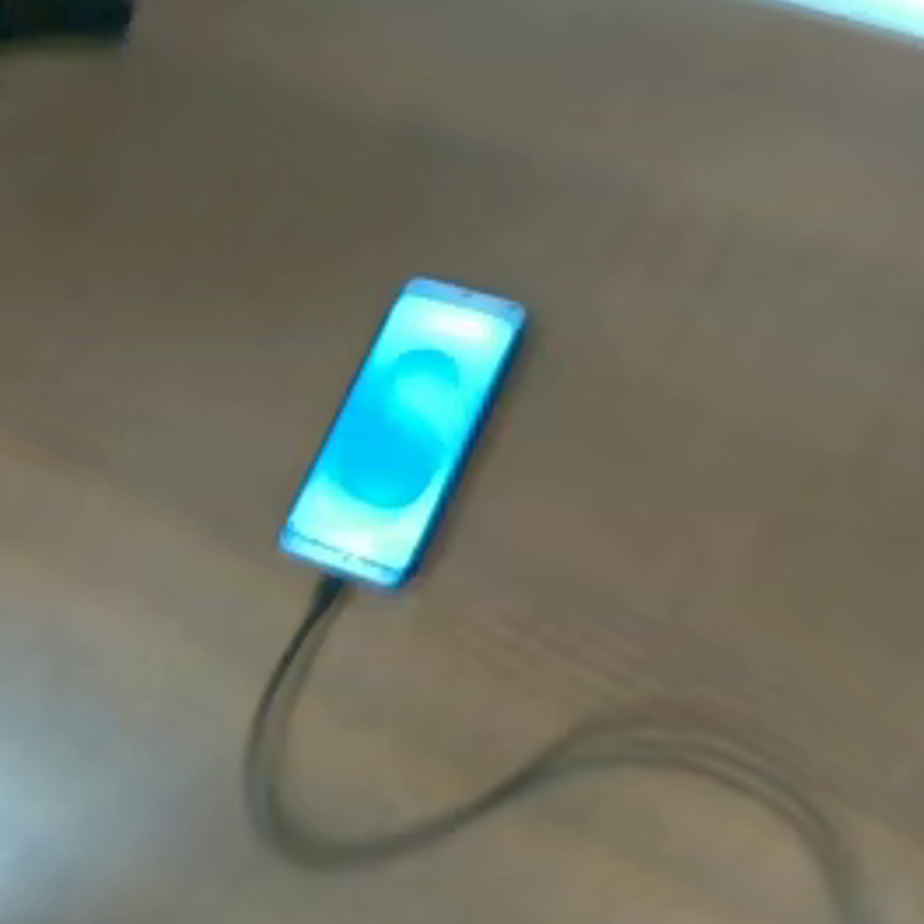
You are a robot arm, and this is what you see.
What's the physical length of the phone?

~16.8 centimeters

